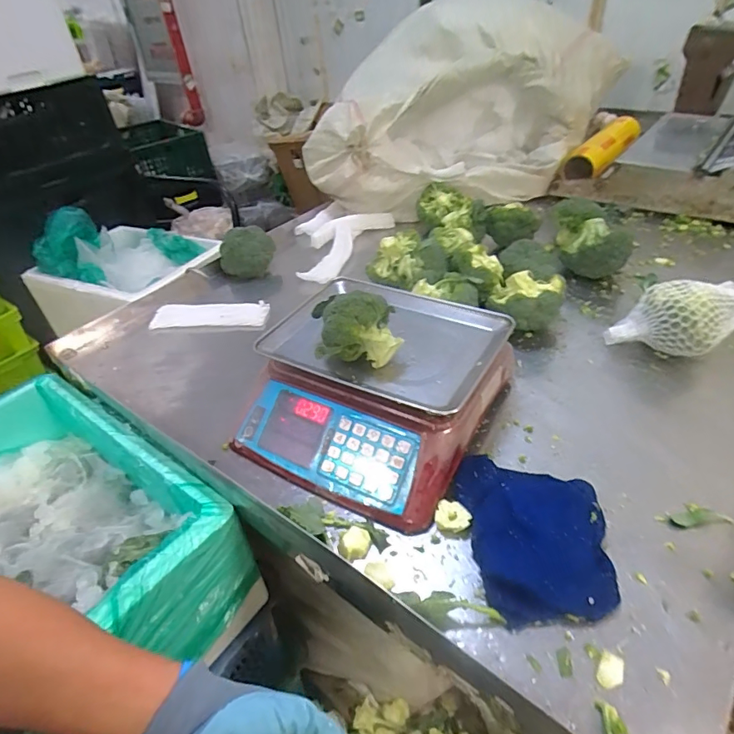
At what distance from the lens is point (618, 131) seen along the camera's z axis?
1.364 m

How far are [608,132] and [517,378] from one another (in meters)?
0.940

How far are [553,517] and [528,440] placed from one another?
15.8 centimetres

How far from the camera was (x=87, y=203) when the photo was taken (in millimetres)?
1948

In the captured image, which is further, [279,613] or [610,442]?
[279,613]

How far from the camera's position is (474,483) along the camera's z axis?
0.610 metres

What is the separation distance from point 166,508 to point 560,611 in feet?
2.079

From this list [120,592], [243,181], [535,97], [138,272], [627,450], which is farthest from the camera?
[243,181]

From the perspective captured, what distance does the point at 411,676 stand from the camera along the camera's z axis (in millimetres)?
1025

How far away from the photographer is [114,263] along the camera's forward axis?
1629mm

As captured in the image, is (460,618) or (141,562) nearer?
(460,618)

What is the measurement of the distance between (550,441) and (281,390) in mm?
387

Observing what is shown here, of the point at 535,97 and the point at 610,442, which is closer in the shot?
the point at 610,442

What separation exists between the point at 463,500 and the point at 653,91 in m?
1.907

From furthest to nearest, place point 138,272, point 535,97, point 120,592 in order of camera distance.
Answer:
point 138,272 > point 535,97 > point 120,592

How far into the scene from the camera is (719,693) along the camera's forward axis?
0.430 metres

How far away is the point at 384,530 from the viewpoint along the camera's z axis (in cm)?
58.7

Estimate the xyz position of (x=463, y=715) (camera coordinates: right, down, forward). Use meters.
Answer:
(0.215, 0.779, 1.088)

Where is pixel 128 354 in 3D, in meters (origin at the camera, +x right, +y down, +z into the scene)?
(-0.465, -0.025, 0.948)

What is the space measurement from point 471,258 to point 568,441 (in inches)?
14.27

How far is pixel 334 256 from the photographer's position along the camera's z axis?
3.799 ft

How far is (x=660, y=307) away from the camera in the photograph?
2.424 ft

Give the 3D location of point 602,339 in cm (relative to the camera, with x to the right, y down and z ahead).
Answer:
(39.8, -4.6, 82.1)
